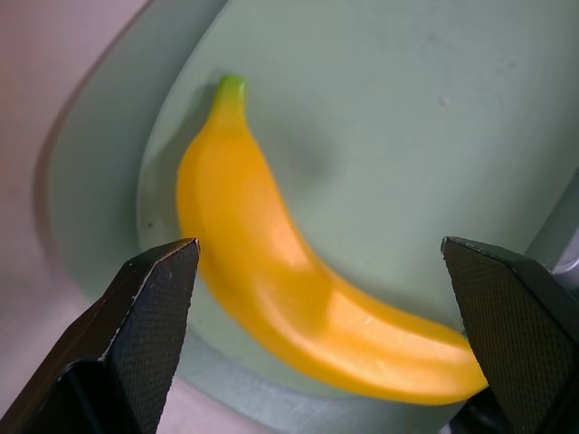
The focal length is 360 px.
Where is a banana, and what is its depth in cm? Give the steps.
Pixel: (346, 339)
Opposite edges: (190, 144), (411, 402)
Apparent size = sqrt((411 - 190)^2 + (402 - 144)^2) = 340 px
True size: about 13.2 cm
Distance from the camera = focal length * true size / apparent size = 360 * 13.2 / 340 = 14.0 cm
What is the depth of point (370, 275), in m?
0.161
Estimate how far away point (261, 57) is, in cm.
13.9
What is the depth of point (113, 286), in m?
0.069
